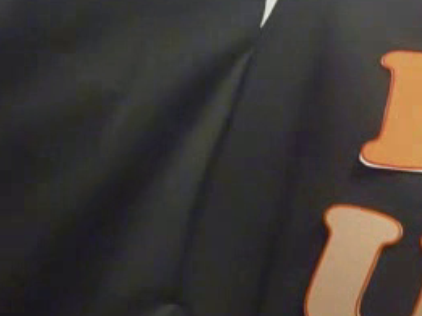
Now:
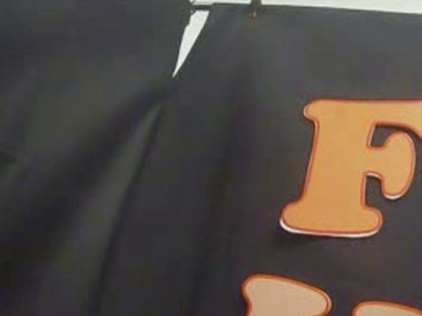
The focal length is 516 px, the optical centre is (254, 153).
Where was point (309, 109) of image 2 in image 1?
[386, 59]
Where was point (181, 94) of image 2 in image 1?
[269, 43]
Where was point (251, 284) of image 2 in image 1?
[332, 213]
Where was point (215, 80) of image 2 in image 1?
[299, 31]
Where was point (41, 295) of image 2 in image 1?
[143, 222]
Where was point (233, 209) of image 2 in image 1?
[316, 147]
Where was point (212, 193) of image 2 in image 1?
[298, 133]
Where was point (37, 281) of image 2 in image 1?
[141, 209]
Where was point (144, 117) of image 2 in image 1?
[235, 65]
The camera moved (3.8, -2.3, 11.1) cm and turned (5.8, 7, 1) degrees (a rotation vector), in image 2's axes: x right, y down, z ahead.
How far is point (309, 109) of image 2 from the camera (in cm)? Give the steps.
Same point in image 1: (386, 59)
Lens distortion: too large to triangulate
Depth by eye ~ 96.7 cm
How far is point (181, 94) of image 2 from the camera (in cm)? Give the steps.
Same point in image 1: (269, 43)
Lens distortion: too large to triangulate
Depth by eye ~ 106.3 cm
